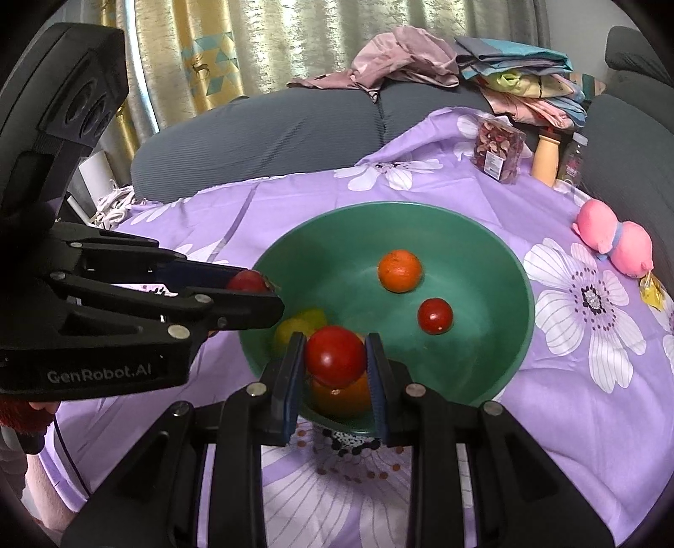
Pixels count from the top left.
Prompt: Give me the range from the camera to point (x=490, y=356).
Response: 16.2 cm

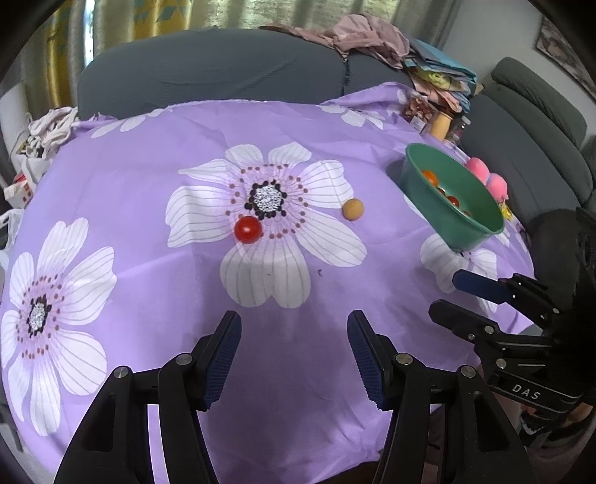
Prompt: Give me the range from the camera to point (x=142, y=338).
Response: 14.5 cm

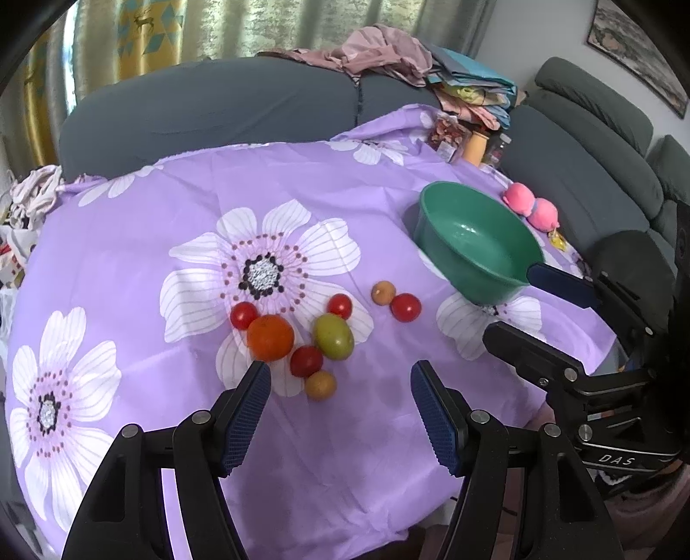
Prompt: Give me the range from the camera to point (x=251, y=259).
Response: 27.0 cm

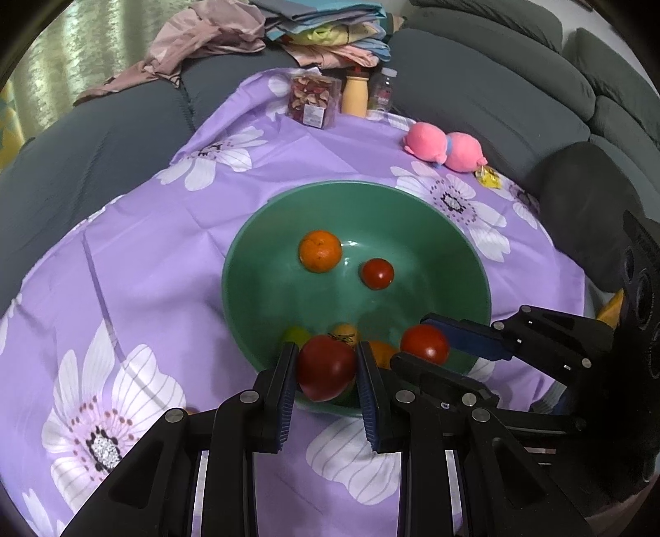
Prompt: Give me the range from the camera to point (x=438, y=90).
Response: 46.6 cm

